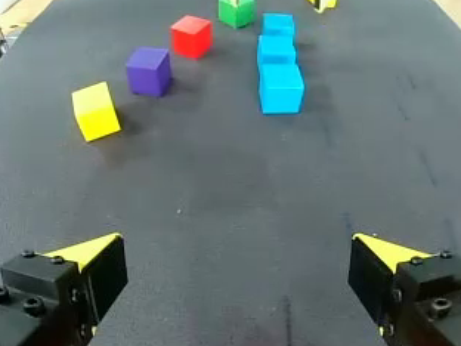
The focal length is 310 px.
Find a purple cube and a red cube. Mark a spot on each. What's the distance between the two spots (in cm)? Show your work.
Purple cube: at (148, 65), depth: about 24.4 cm
Red cube: at (191, 33), depth: about 28.2 cm
Difference across the image: about 4.8 cm
Depth difference = 28.2 - 24.4 = 3.8 cm
Straight-line distance = sqrt(difference across the image^2 + depth difference^2) = sqrt(4.8^2 + 3.8^2) = 6.1 cm
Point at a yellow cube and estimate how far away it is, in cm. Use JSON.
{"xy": [93, 104], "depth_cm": 21.2}
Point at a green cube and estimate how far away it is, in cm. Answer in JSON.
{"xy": [237, 15], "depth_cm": 33.6}
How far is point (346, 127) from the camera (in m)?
0.252
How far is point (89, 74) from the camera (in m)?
0.283
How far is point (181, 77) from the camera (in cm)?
28.3
